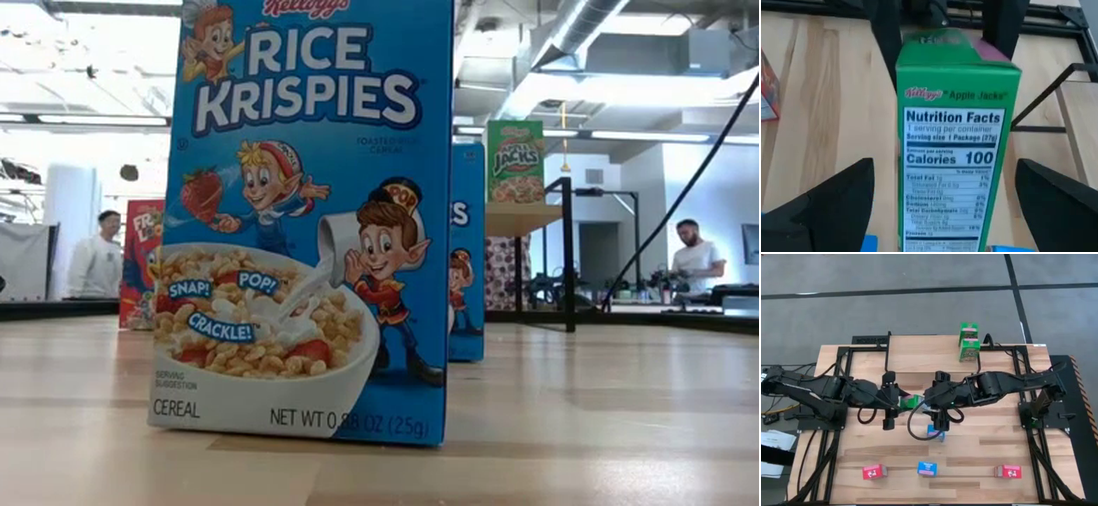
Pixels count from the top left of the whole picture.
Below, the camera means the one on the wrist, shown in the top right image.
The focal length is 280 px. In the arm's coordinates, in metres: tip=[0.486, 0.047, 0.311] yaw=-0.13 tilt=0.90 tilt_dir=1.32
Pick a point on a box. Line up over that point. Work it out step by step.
Box: at (955, 173)
Spot straight below the gripper: (947, 171)
Error right in the picture ≈ 0.004 m
Error up in the picture ≈ 0.001 m
Picture right, in the arm's axes = (cos(yaw), sin(yaw)) = (cos(-0.13), sin(-0.13)) = (0.992, -0.130)
Picture up, in the arm's axes = (-sin(yaw), cos(yaw)) = (0.130, 0.992)
Move = error right × picture right + error up × picture up = 0.004 × (0.992, -0.130) + 0.001 × (0.130, 0.992) = (0.004, 0.000) m
Target = tip + move = (0.486, 0.047) + (0.004, 0.000) = (0.490, 0.047) m
Distance to move = √(0.004² + 0.000²) = 0.004 m
Lined up already (within 0.02 m)? 0.004 < 0.02, so yes
